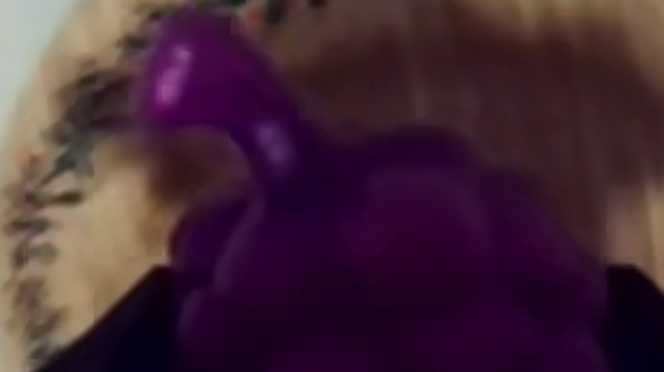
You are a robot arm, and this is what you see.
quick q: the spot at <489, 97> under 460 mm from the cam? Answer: Yes.
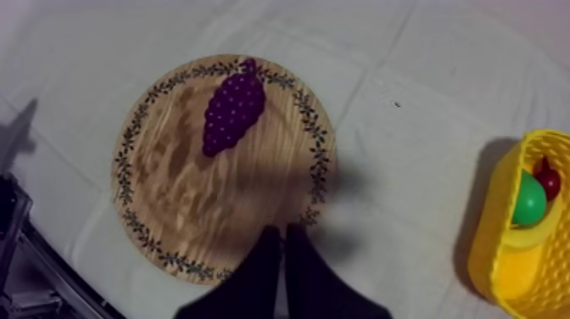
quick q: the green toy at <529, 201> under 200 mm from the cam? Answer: No.
